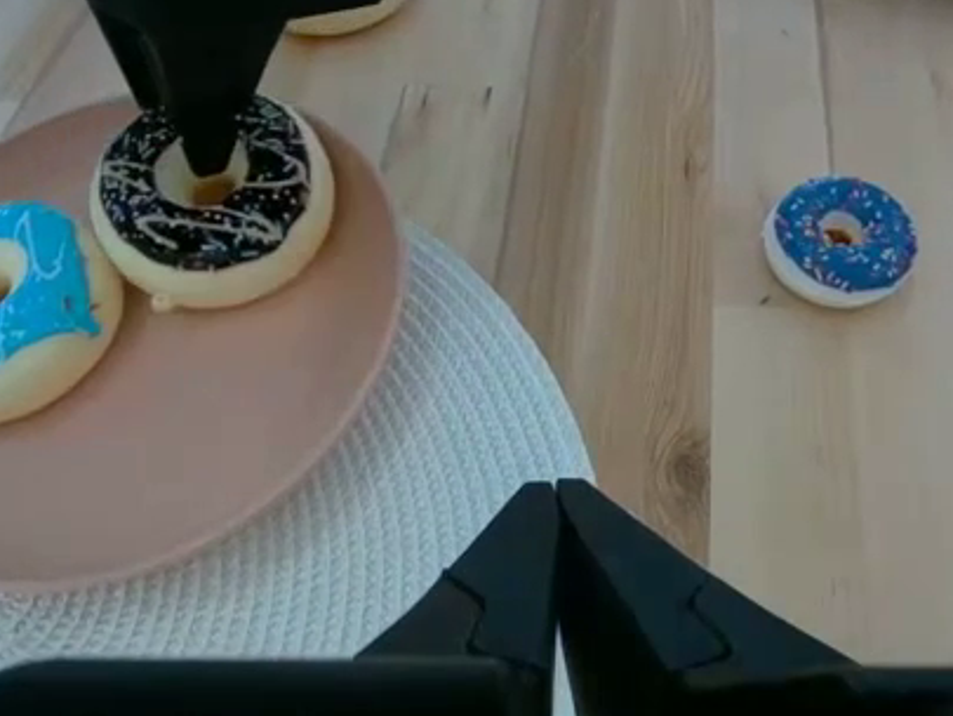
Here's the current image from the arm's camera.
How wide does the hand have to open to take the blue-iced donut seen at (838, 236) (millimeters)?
48 millimeters
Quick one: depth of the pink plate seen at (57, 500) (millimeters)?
Around 231 millimeters.
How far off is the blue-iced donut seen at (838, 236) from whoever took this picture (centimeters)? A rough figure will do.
Its depth is about 25 centimeters.
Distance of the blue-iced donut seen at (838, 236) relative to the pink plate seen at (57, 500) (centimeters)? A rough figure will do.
I get 26 centimeters.
